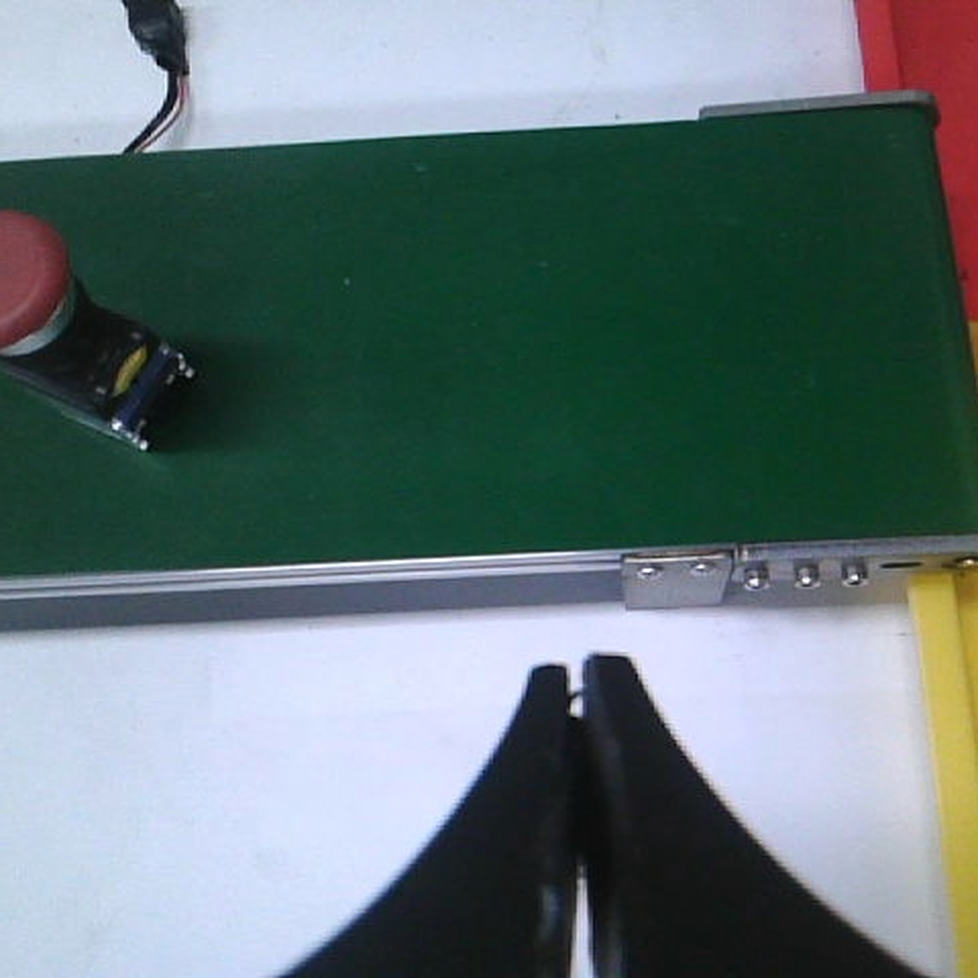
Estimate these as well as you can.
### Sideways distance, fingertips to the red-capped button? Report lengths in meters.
0.14 metres left.

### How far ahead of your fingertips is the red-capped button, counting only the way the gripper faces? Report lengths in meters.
0.14 metres.

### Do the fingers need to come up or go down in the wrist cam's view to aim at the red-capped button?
Up.

